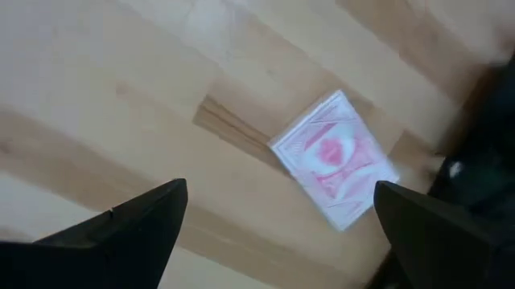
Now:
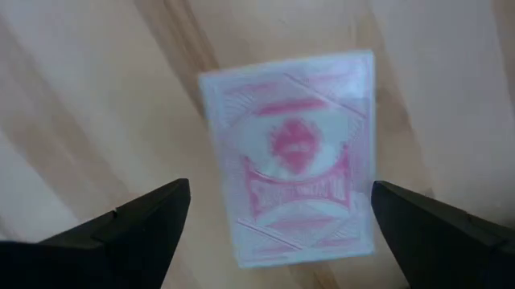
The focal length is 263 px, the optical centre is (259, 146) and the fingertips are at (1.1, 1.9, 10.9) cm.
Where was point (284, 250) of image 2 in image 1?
[357, 206]
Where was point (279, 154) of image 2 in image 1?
[326, 160]
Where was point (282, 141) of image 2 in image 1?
[324, 153]
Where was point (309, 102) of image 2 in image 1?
[326, 127]
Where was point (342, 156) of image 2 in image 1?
[356, 143]
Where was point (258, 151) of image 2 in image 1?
[316, 165]
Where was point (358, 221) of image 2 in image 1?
[383, 167]
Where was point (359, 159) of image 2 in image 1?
[364, 139]
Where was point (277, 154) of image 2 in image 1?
[325, 161]
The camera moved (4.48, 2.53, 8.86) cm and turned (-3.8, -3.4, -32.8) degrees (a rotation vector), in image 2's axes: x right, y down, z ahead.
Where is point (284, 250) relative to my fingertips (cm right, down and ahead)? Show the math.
Same point in image 1: (357, 206)
Lens distortion: small
Without the rotation = (357, 206) rotated by (3.8, 3.4, 32.8) degrees = (328, 237)
Shift in x = 328 - 284 = 44 px
Pixels from centre = 328 - 259 = 69 px
Depth = (focal length * move right - pixels from centre * move ahead) / shift = (263 * 4.48 - 69 * 8.86) / 44 = (1178.24 - 611.34) / 44 = 566.9 / 44 = 12.9 cm
Right of the camera = (x - centre x) * depth / focal length = (284 - 259) * 12.9 / 263 = 1.2 cm
Down from the camera = (y - centre y) * depth / focal length = (250 - 146) * 12.9 / 263 = 5.1 cm
Offset = (right, down, depth) - fingertips = (1.2, 5.1, 12.9) - (1.1, 1.9, 10.9) = (0.1, 3.2, 2.0) cm
Between the fingers? no
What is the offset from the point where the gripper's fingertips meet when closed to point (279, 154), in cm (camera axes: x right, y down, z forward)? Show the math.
Same point in image 1: (326, 160)
Lens distortion: small
Without the rotation = (326, 160) rotated by (3.8, 3.4, 32.8) degrees = (328, 182)
Shift in x = 328 - 279 = 49 px
Pixels from centre = 328 - 259 = 69 px
Depth = (focal length * move right - pixels from centre * move ahead) / shift = (263 * 4.48 - 69 * 8.86) / 49 = (1178.24 - 611.34) / 49 = 566.9 / 49 = 11.6 cm
Right of the camera = (x - centre x) * depth / focal length = (279 - 259) * 11.6 / 263 = 0.9 cm
Down from the camera = (y - centre y) * depth / focal length = (154 - 146) * 11.6 / 263 = 0.4 cm
Offset = (right, down, depth) - fingertips = (0.9, 0.4, 11.6) - (1.1, 1.9, 10.9) = (-0.2, -1.5, 0.7) cm
Between the fingers? maybe
